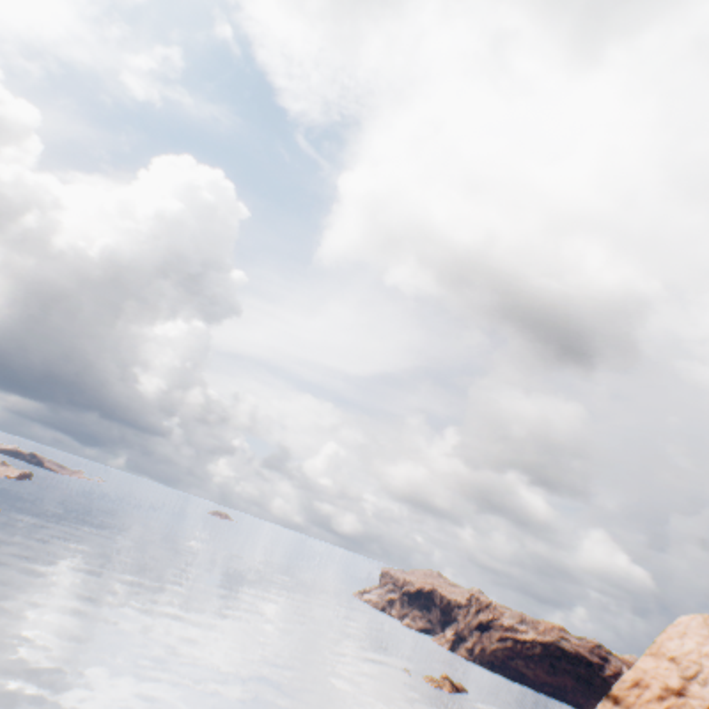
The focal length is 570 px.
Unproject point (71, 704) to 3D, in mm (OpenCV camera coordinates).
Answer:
(-26753, 32138, 56927)

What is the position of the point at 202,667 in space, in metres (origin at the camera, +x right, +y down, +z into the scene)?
(-20.37, 40.36, 80.06)

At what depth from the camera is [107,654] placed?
237 ft

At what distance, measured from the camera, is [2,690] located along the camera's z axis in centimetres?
5464

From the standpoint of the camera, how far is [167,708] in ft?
210

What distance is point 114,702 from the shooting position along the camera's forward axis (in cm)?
6057

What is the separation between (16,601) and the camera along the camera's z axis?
78917 mm

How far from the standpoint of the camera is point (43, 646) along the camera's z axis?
67813 mm

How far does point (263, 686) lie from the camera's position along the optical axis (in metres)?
81.4

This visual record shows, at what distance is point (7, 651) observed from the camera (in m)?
63.1

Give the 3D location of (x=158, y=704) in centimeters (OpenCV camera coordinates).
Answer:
(-2084, 3596, 6398)

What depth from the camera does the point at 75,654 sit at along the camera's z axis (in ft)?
225
